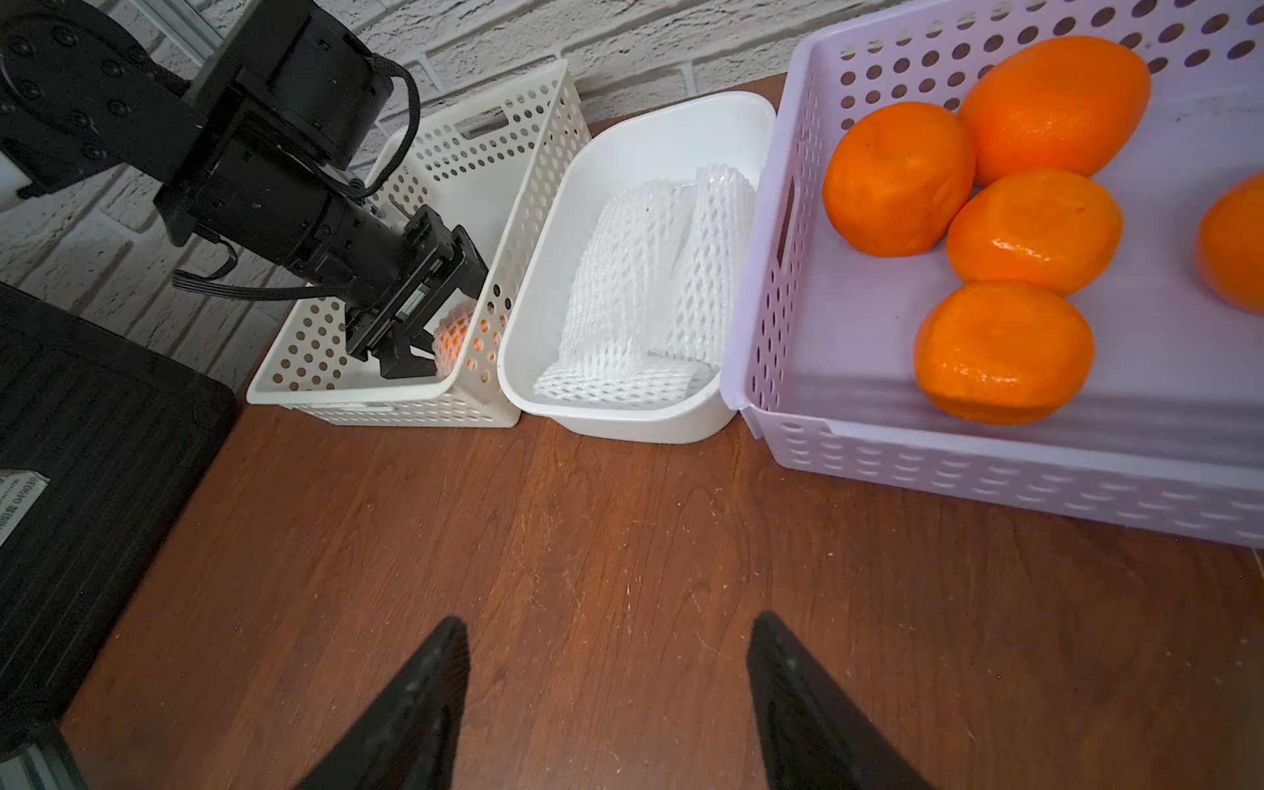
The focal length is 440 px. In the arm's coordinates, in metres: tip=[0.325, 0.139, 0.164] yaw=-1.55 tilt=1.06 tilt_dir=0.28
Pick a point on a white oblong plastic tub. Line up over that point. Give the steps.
White oblong plastic tub: pixel (717, 130)
Going straight down, the gripper lands at: (747, 660)
Offset right in the image ≈ 0.035 m (measured in the arm's xy plane; from this camera angle, the point appears left of the landing spot)
Offset up in the image ≈ 0.325 m
Image right, in the arm's axes = (cos(yaw), sin(yaw)) = (cos(-1.55), sin(-1.55)) = (0.021, -1.000)
Image up, in the arm's axes = (-sin(yaw), cos(yaw)) = (1.000, 0.021)
Move = offset right · image right + offset up · image up = 0.035 · (0.021, -1.000) + 0.325 · (1.000, 0.021) = (0.326, -0.028) m
Goal = tip + move = (0.325, 0.139) + (0.326, -0.028) = (0.651, 0.111) m
Distance to move = √(0.326² + (-0.028)²) = 0.327 m
Lined up to begin with (within 0.02 m)? 0.327 ≥ 0.02, so no
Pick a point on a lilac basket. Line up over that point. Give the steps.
Lilac basket: pixel (814, 314)
Going straight down, the gripper lands at: (747, 660)
Offset right in the image ≈ 0.069 m
Offset up in the image ≈ 0.176 m
Image right, in the arm's axes = (cos(yaw), sin(yaw)) = (cos(-1.55), sin(-1.55)) = (0.021, -1.000)
Image up, in the arm's axes = (-sin(yaw), cos(yaw)) = (1.000, 0.021)
Move = offset right · image right + offset up · image up = 0.069 · (0.021, -1.000) + 0.176 · (1.000, 0.021) = (0.177, -0.065) m
Goal = tip + move = (0.325, 0.139) + (0.177, -0.065) = (0.502, 0.074) m
Distance to move = √(0.177² + (-0.065)²) = 0.189 m
Lined up to begin with (within 0.02 m)? 0.189 ≥ 0.02, so no
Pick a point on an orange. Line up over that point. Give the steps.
Orange: pixel (902, 166)
Going straight down, the gripper lands at: (747, 660)
Offset right in the image ≈ 0.120 m
Offset up in the image ≈ 0.204 m
Image right, in the arm's axes = (cos(yaw), sin(yaw)) = (cos(-1.55), sin(-1.55)) = (0.021, -1.000)
Image up, in the arm's axes = (-sin(yaw), cos(yaw)) = (1.000, 0.021)
Move = offset right · image right + offset up · image up = 0.120 · (0.021, -1.000) + 0.204 · (1.000, 0.021) = (0.207, -0.116) m
Goal = tip + move = (0.325, 0.139) + (0.207, -0.116) = (0.532, 0.023) m
Distance to move = √(0.207² + (-0.116)²) = 0.237 m
Lined up to begin with (within 0.02 m)? 0.237 ≥ 0.02, so no
